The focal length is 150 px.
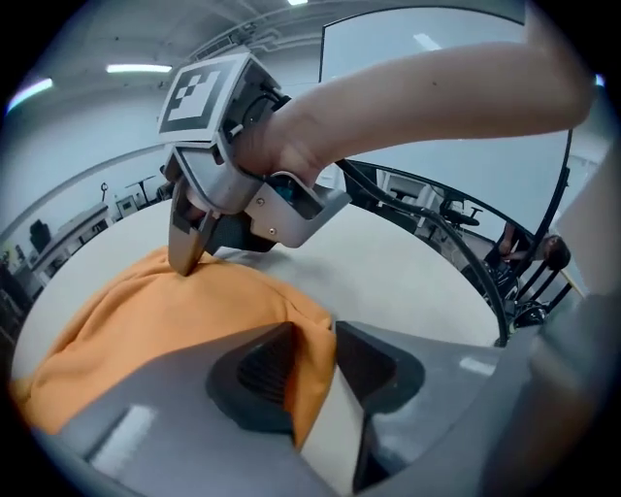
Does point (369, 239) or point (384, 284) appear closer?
point (384, 284)

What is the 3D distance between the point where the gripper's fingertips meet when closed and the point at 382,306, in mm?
72

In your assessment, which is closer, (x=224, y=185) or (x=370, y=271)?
(x=224, y=185)

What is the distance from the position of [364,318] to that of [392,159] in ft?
2.298

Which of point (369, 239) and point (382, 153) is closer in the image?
point (369, 239)

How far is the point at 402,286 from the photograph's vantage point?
0.527ft

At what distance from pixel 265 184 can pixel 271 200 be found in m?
0.013

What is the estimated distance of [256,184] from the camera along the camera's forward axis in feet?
0.341

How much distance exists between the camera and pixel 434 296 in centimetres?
14.7

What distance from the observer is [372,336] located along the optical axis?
0.062m

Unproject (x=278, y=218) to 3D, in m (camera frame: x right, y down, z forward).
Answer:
(-0.027, -0.026, 0.115)

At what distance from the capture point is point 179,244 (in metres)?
0.117

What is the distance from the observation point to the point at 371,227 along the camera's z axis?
0.279m

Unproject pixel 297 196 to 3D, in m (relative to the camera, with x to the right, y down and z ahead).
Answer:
(-0.013, -0.046, 0.118)

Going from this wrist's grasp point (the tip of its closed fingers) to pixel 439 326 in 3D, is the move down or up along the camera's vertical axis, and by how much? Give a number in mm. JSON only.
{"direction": "down", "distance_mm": 26}

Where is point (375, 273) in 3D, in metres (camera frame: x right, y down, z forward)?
(0.080, 0.029, 0.179)

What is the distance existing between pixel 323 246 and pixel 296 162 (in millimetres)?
130

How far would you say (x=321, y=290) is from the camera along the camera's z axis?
153 mm

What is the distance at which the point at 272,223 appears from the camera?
116mm

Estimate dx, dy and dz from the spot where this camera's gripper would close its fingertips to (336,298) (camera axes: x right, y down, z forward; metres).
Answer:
(0.016, -0.004, 0.036)

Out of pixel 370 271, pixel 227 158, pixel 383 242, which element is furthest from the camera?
pixel 383 242

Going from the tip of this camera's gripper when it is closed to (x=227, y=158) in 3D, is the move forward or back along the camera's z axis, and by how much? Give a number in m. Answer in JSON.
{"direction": "back", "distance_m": 0.019}

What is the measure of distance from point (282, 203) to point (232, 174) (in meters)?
0.045

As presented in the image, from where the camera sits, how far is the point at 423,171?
0.476 metres

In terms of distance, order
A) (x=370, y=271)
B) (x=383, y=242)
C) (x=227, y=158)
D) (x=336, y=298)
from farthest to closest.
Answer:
1. (x=383, y=242)
2. (x=370, y=271)
3. (x=336, y=298)
4. (x=227, y=158)

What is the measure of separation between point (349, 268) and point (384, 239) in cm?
11.1

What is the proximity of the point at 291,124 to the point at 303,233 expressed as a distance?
95 millimetres
